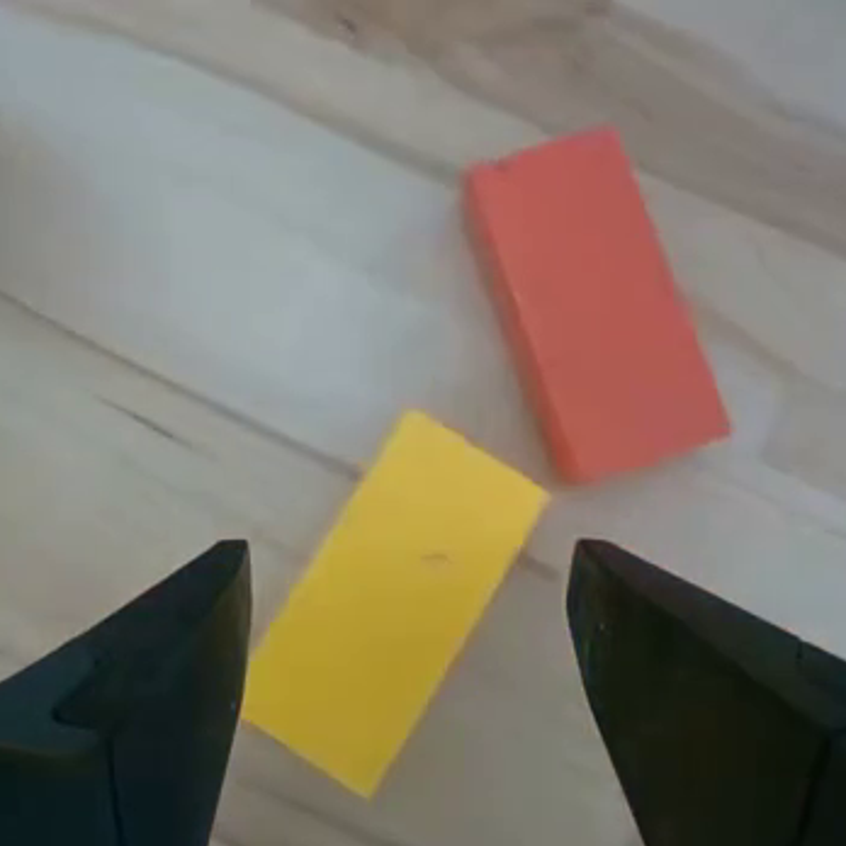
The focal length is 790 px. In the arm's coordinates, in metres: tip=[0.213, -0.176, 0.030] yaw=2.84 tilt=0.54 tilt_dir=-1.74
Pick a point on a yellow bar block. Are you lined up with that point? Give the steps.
Yellow bar block: pixel (387, 606)
Where the gripper would land: (412, 575)
Offset right in the image ~ -0.004 m
Offset up in the image ~ -0.005 m
Image right, in the arm's axes = (cos(yaw), sin(yaw)) = (cos(2.84), sin(2.84)) = (-0.955, 0.297)
Image up, in the arm's axes = (-sin(yaw), cos(yaw)) = (-0.297, -0.955)
Move = offset right * image right + offset up * image up = -0.004 * (-0.955, 0.297) + (-0.005) * (-0.297, -0.955) = (0.005, 0.004) m
Goal = tip + move = (0.213, -0.176) + (0.005, 0.004) = (0.218, -0.172) m
Length of the move = sqrt(0.005**2 + 0.004**2) = 0.006 m
Lined up (within 0.02 m)? 0.006 < 0.02, so yes
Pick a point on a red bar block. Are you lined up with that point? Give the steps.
Red bar block: pixel (596, 307)
Where the gripper would land: (412, 575)
Offset right in the image ~ 0.034 m
Offset up in the image ~ 0.047 m
Image right, in the arm's axes = (cos(yaw), sin(yaw)) = (cos(2.84), sin(2.84)) = (-0.955, 0.297)
Image up, in the arm's axes = (-sin(yaw), cos(yaw)) = (-0.297, -0.955)
Move = offset right * image right + offset up * image up = 0.034 * (-0.955, 0.297) + 0.047 * (-0.297, -0.955) = (-0.046, -0.035) m
Goal = tip + move = (0.213, -0.176) + (-0.046, -0.035) = (0.167, -0.211) m
Length of the move = sqrt((-0.046)**2 + (-0.035)**2) = 0.058 m
Lined up (within 0.02 m)? 0.058 >= 0.02, so no
